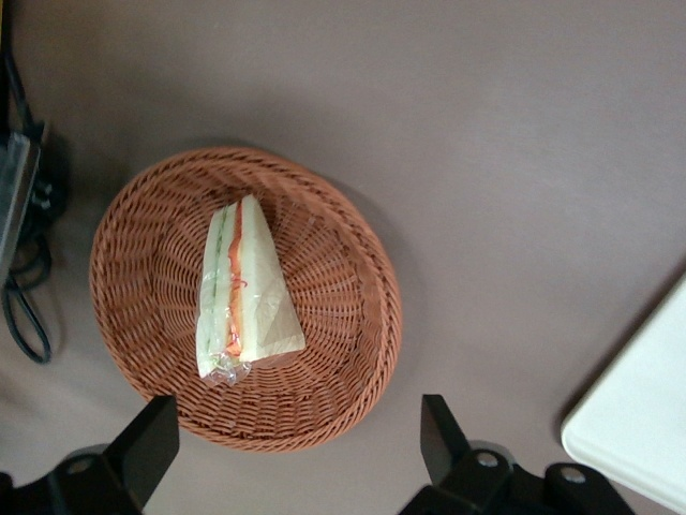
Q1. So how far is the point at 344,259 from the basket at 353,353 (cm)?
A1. 9.8 centimeters

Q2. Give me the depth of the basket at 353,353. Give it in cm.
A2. 41.1 centimeters

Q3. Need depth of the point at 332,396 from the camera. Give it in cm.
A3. 41.0 centimeters

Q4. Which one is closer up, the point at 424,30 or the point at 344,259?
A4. the point at 424,30

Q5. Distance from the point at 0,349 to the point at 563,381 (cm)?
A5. 63.7 centimeters

